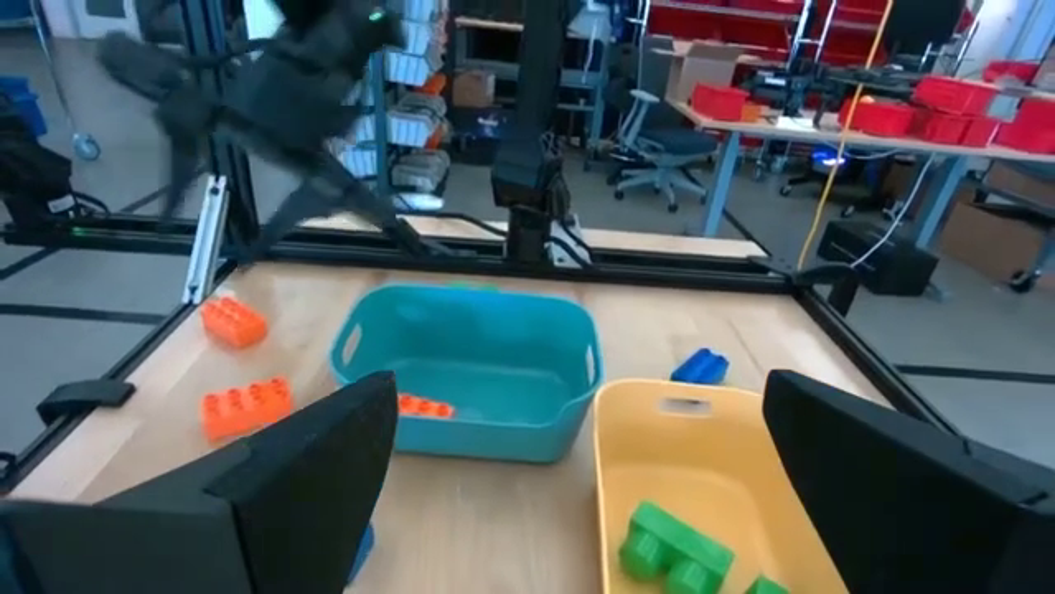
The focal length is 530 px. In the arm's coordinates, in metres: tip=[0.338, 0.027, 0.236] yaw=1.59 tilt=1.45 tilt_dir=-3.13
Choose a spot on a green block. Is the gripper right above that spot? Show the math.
Green block: pixel (665, 546)
Where the gripper would land: below the image
Offset right in the image ≈ 0.087 m
Offset up in the image ≈ 0.127 m
Image right, in the arm's axes = (cos(yaw), sin(yaw)) = (cos(1.59), sin(1.59)) = (-0.019, 1.000)
Image up, in the arm's axes = (-sin(yaw), cos(yaw)) = (-1.000, -0.019)
Move = offset right × image right + offset up × image up = 0.087 × (-0.019, 1.000) + 0.127 × (-1.000, -0.019) = (-0.129, 0.085) m
Target = tip + move = (0.338, 0.027) + (-0.129, 0.085) = (0.209, 0.112) m
Length of the move = √((-0.129)² + 0.085²) = 0.154 m
Lined up (within 0.02 m)? 0.154 ≥ 0.02, so no
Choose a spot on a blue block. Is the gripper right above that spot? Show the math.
Blue block: pixel (704, 368)
Where the gripper would land: below the image
Offset right in the image ≈ 0.171 m
Offset up in the image ≈ 0.330 m
Image right, in the arm's axes = (cos(yaw), sin(yaw)) = (cos(1.59), sin(1.59)) = (-0.019, 1.000)
Image up, in the arm's axes = (-sin(yaw), cos(yaw)) = (-1.000, -0.019)
Move = offset right × image right + offset up × image up = 0.171 × (-0.019, 1.000) + 0.330 × (-1.000, -0.019) = (-0.333, 0.165) m
Target = tip + move = (0.338, 0.027) + (-0.333, 0.165) = (0.005, 0.192) m
Length of the move = √((-0.333)² + 0.165²) = 0.372 m
Lined up (within 0.02 m)? 0.372 ≥ 0.02, so no
